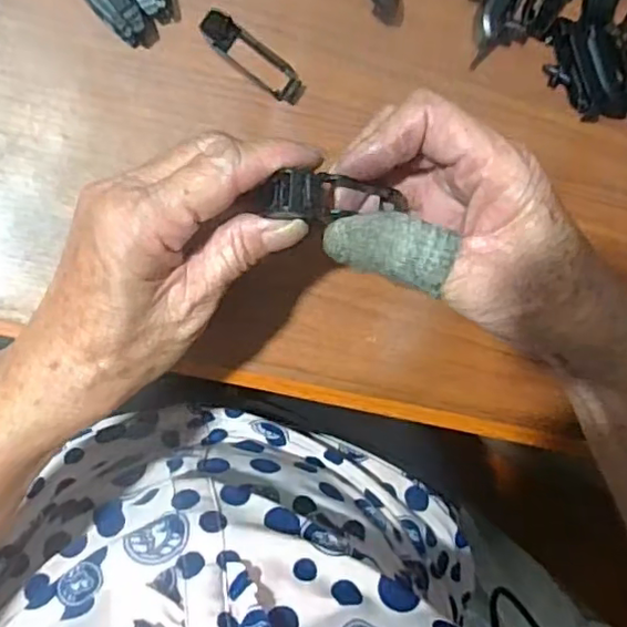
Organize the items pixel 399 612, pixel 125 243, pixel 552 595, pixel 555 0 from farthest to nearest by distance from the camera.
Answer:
pixel 552 595 → pixel 555 0 → pixel 399 612 → pixel 125 243

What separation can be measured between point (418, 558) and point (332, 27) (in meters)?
0.32

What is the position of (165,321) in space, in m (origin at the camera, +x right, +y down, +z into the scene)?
(-0.054, 0.003, 0.240)

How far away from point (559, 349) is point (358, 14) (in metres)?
0.21

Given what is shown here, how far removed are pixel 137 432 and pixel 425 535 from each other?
201 mm

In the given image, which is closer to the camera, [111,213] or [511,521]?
[111,213]

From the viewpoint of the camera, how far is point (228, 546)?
323 mm

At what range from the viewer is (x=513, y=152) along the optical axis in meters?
0.23

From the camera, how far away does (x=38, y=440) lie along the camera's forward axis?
0.798 ft

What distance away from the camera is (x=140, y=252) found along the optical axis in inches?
8.72

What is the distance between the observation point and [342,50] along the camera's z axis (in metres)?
0.35

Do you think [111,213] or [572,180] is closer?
[111,213]

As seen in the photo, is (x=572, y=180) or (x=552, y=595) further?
(x=552, y=595)

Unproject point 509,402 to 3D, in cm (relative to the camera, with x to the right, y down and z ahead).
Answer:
(11.2, 5.1, 37.9)

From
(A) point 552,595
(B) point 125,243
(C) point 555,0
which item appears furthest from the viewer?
(A) point 552,595

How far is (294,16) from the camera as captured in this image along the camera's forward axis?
0.34 meters

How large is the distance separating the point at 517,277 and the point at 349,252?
6.1 cm

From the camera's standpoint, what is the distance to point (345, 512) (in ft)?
1.30

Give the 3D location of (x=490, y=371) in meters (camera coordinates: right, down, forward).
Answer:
(0.101, 0.033, 0.379)

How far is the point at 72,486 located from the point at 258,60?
0.28 m

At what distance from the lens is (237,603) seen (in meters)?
0.30

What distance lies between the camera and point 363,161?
0.24m

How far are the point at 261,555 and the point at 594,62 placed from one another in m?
0.31
